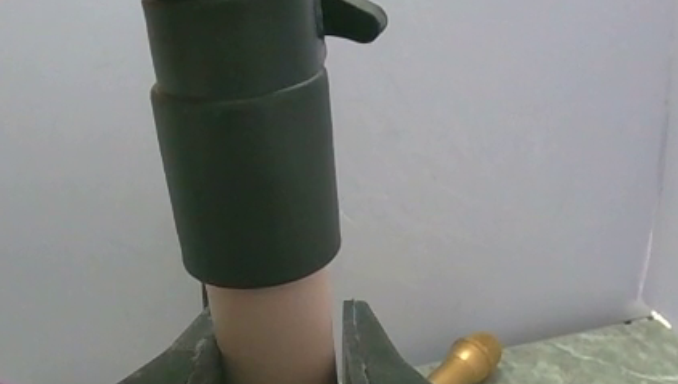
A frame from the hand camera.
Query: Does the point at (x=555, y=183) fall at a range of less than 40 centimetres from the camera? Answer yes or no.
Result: No.
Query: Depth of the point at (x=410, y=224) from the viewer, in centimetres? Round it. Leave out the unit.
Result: 74
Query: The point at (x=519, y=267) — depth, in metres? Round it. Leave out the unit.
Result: 0.80
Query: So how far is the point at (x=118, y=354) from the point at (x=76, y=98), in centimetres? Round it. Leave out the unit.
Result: 27
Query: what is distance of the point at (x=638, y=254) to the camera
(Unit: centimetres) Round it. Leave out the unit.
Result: 84
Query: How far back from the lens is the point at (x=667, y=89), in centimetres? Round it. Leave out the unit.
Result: 77
